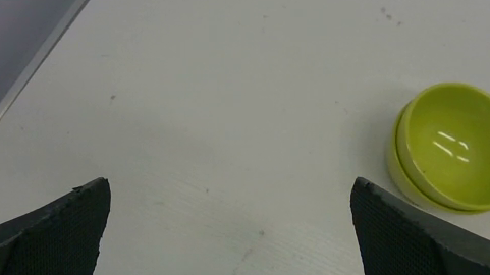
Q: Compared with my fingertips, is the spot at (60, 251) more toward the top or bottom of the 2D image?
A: bottom
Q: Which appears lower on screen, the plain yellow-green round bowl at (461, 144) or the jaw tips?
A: the jaw tips
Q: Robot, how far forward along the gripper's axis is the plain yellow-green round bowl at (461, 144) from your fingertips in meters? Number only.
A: 0.164
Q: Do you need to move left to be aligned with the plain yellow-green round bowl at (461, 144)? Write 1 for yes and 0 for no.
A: 0
